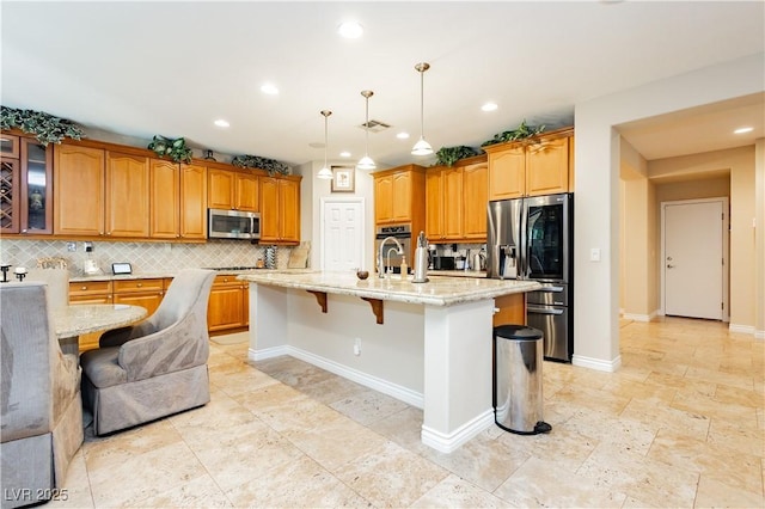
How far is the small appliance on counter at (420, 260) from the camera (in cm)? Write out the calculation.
Opposite edges: (423, 231), (418, 283)
True size ≈ 37.3 cm
Size in the image = √((423 - 418)² + (283 - 231)²) = 52 px
Focal length ≈ 370 px
Distance from the camera = focal length · true size / size in the image = 370 · 37.3 / 52 = 265.4 cm
